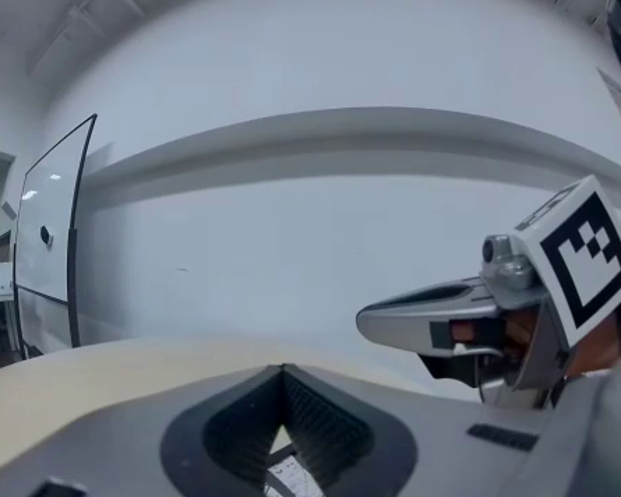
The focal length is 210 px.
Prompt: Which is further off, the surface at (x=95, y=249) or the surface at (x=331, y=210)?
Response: surface at (x=95, y=249)

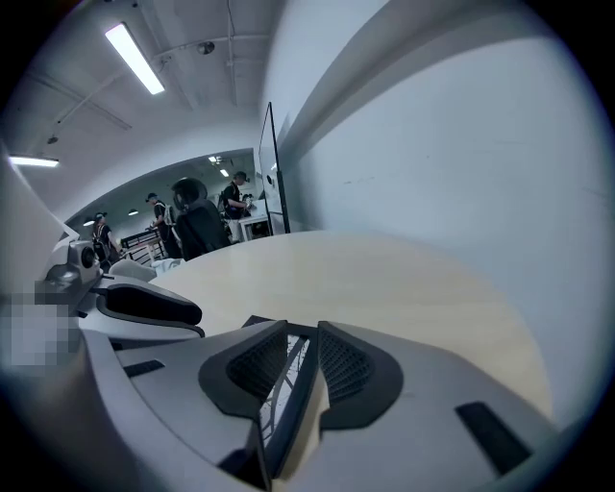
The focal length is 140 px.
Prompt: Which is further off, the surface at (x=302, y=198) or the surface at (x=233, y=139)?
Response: surface at (x=233, y=139)

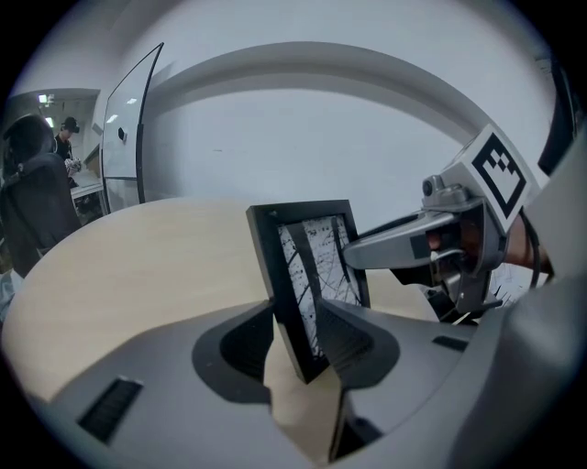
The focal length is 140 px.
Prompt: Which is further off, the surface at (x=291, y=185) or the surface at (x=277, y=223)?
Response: surface at (x=291, y=185)

